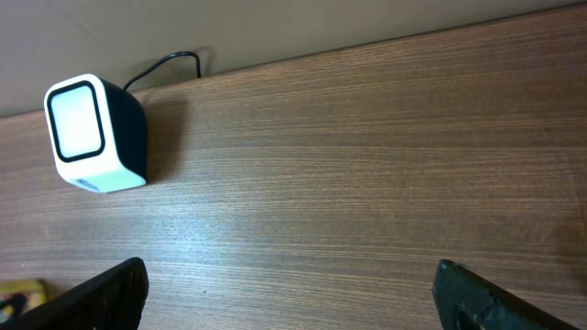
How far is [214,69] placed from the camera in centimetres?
39.1

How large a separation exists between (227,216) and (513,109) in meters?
0.299

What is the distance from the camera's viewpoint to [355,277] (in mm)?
272

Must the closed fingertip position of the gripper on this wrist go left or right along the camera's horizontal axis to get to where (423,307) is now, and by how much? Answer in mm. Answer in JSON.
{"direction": "right", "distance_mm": 112}

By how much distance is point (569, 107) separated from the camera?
257 millimetres

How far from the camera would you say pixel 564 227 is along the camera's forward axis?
23.6cm

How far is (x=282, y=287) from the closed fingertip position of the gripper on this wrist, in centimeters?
21.2

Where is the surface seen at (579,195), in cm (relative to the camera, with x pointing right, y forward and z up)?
(23.3, 23.8, -2.6)

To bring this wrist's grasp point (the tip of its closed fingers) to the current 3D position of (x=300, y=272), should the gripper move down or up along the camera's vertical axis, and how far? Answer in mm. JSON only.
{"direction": "down", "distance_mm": 70}

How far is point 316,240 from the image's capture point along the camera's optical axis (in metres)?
0.291

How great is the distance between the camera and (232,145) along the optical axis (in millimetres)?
348

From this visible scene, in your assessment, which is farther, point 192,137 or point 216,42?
point 192,137

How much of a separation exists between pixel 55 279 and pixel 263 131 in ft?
1.075

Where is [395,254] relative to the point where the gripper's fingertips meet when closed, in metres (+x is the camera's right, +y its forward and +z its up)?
(0.095, 0.172, -0.046)

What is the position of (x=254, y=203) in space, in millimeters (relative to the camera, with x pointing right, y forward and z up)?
(-39, 320, -43)

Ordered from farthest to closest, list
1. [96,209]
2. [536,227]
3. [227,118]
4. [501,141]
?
[96,209], [227,118], [501,141], [536,227]

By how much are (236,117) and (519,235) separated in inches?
11.86

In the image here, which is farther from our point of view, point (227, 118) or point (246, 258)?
point (227, 118)

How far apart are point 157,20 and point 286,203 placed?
0.777 ft

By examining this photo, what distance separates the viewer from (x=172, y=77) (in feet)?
1.331

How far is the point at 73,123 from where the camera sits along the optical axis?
32.8 centimetres

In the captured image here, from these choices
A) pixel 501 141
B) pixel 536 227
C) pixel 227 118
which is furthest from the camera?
pixel 227 118

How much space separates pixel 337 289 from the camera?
0.897ft

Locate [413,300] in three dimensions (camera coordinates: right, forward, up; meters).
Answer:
(0.105, 0.253, -0.117)

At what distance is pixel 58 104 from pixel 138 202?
0.462ft

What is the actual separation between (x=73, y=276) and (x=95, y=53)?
27.9cm

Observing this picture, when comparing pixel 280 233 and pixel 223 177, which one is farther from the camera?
pixel 223 177
